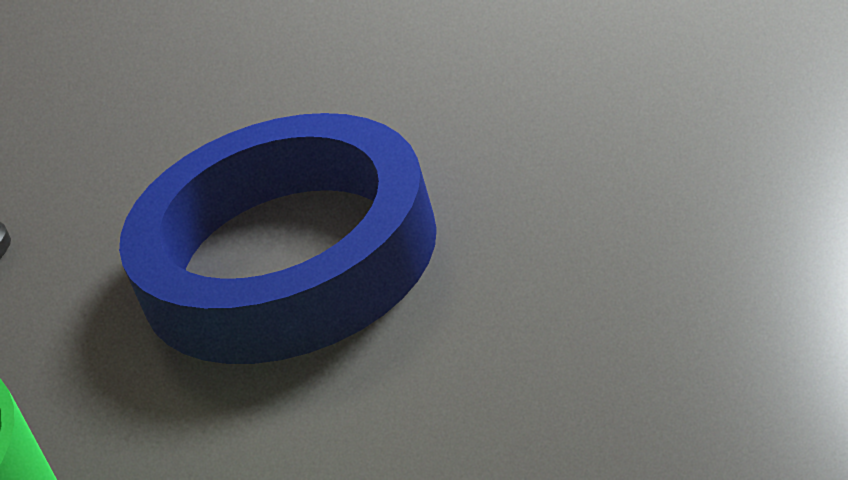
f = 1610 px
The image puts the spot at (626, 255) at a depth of 0.513 m.
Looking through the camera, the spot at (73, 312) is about 0.559 m away.
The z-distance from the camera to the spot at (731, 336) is 0.473 m.
